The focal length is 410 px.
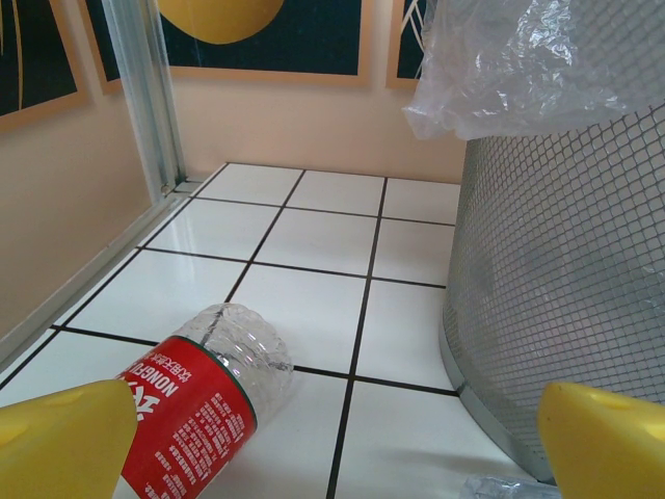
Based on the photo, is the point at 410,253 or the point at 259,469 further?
the point at 410,253

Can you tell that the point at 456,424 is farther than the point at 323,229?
No

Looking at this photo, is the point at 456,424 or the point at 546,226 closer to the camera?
the point at 546,226

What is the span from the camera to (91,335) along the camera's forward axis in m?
0.272

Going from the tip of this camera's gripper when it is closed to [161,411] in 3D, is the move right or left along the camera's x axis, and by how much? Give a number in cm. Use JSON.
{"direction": "left", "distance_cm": 6.7}

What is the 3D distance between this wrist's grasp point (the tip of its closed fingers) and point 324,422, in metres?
0.141

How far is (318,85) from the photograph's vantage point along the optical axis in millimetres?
452

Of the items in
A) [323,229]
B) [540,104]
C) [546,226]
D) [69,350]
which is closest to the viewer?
[540,104]

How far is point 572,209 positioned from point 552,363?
67 millimetres

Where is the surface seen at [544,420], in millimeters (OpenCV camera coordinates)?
(48, 38, 92)

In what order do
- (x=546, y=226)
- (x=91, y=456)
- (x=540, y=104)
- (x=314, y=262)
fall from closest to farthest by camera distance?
1. (x=91, y=456)
2. (x=540, y=104)
3. (x=546, y=226)
4. (x=314, y=262)

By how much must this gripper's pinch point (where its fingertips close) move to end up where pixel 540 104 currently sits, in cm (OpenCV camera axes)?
(6.1, -7.8, 2.8)

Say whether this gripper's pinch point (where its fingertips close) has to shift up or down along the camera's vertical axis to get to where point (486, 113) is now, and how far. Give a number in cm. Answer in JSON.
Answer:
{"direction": "up", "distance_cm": 7.9}

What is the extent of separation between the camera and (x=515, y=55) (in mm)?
122

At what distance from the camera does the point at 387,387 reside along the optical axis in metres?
0.242

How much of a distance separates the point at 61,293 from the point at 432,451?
10.91 inches

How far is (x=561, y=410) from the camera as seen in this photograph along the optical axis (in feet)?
0.280

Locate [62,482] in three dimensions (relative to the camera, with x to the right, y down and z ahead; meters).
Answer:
(-0.047, 0.040, 0.071)

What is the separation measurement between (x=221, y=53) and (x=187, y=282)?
0.274 m

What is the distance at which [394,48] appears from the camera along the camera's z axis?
0.420 m

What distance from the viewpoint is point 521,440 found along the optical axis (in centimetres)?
19.8

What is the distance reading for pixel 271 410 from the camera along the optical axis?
228 millimetres

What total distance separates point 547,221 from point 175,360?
15.9cm

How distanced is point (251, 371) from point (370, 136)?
34.8 centimetres

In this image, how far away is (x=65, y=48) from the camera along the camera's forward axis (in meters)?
0.361

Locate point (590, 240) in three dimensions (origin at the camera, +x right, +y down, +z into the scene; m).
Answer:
(0.086, -0.004, 0.134)

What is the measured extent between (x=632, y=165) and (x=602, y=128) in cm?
1.4
